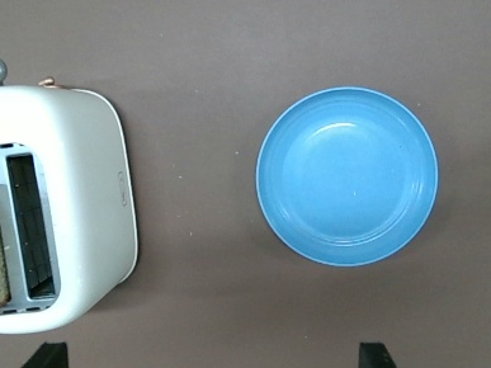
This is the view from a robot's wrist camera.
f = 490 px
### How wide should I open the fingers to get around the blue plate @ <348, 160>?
19.5 cm

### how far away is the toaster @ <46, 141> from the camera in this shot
Somewhere near 41.9 cm.

